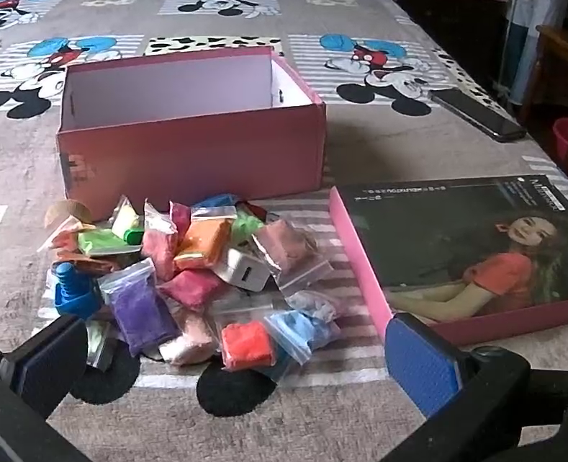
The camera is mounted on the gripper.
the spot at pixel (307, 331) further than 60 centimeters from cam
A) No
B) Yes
A)

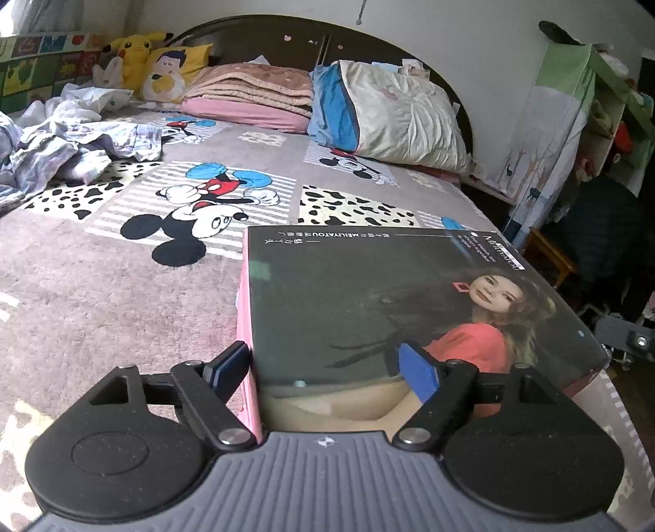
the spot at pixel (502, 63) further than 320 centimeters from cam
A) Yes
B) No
B)

